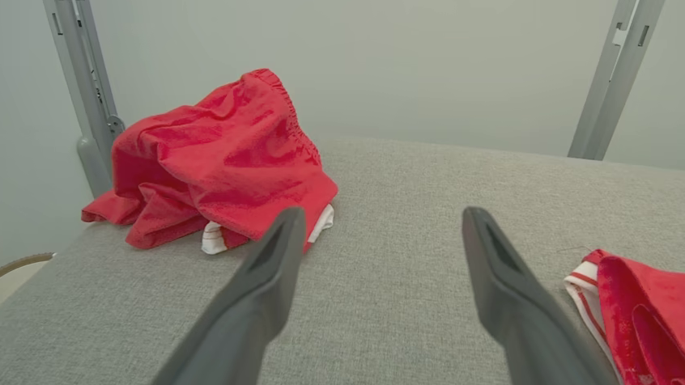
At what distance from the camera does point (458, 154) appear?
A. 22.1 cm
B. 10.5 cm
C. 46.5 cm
C
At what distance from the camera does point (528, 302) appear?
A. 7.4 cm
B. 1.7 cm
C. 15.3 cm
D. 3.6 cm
A
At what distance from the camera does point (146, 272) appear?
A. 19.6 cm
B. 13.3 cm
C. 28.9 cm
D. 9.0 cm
C
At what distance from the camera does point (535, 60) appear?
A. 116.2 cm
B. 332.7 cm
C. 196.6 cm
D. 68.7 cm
D
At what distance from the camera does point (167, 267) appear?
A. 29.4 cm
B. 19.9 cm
A
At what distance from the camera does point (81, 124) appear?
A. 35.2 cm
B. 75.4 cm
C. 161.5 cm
B
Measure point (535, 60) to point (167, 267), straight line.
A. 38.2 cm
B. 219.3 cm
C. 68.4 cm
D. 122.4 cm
C
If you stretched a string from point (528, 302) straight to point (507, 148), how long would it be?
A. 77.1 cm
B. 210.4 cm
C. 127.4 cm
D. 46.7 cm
A
